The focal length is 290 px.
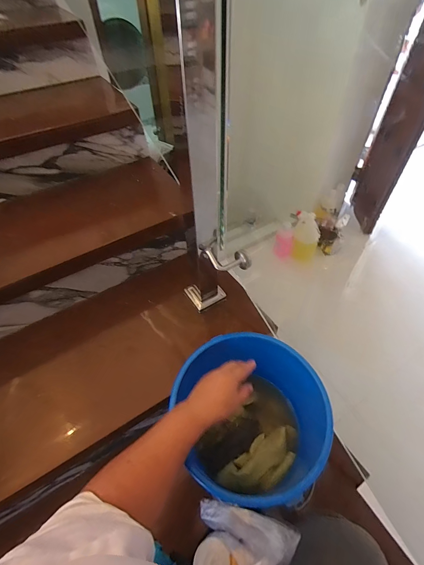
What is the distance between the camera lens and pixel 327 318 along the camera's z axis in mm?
2160

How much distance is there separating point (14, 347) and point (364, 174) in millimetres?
2191

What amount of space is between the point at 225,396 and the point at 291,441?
0.255m

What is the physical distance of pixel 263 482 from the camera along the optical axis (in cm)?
55.1

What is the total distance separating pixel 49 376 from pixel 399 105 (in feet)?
6.713

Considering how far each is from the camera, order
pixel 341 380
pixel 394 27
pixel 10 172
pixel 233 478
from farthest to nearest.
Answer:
pixel 341 380 → pixel 394 27 → pixel 10 172 → pixel 233 478

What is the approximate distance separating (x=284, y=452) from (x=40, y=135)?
3.252 ft

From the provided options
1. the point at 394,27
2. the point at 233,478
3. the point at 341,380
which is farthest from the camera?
the point at 341,380

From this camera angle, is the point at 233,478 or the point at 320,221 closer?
the point at 233,478

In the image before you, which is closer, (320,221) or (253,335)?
(253,335)

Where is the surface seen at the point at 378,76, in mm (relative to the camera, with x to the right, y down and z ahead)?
(979, -1214, 1660)

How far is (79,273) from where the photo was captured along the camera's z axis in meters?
0.705

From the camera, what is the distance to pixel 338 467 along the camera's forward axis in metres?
0.649

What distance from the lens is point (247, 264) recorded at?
61.2cm

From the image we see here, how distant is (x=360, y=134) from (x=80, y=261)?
6.542ft

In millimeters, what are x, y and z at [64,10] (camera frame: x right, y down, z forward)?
(-563, -1046, 1082)

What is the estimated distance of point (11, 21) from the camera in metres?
1.046

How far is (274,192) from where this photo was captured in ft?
8.524

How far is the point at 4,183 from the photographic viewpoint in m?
0.811

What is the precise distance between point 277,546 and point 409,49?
7.059 feet

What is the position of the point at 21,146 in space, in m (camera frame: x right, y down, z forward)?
(-0.507, -0.365, 0.765)

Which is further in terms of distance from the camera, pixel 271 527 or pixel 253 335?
pixel 253 335

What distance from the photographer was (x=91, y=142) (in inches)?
32.21
